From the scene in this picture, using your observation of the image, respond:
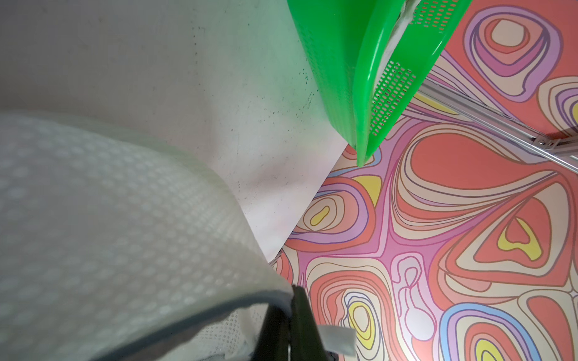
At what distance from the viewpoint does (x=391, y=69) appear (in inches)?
16.16

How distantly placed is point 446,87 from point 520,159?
0.271 m

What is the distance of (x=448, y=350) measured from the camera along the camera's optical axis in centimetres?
62.9

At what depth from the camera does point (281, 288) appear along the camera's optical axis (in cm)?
8.1

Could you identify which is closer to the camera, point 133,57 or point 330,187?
point 133,57

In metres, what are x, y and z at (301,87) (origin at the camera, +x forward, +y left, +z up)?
(0.254, -0.015, 0.106)

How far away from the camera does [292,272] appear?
83.0cm

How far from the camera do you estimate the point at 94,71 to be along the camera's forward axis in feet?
0.320

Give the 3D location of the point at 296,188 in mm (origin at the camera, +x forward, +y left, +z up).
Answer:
(494, -18, -17)

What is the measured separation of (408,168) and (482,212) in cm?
22.3

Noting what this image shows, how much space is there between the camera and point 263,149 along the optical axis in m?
0.265

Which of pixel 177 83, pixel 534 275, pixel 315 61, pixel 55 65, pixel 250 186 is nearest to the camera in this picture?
pixel 55 65

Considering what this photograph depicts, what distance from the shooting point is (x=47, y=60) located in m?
0.085

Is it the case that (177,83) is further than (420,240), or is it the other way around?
(420,240)

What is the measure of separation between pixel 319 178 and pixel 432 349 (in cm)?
60.2

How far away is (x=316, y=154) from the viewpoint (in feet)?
1.530

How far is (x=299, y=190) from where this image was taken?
52.3 centimetres

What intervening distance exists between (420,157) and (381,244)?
0.292 meters

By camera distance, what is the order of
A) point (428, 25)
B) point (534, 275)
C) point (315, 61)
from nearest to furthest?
point (315, 61), point (428, 25), point (534, 275)

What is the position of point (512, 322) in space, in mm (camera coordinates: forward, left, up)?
(573, -611, -363)

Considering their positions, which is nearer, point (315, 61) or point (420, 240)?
point (315, 61)

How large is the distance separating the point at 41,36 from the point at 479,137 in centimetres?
84.4

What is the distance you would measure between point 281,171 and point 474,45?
0.482m
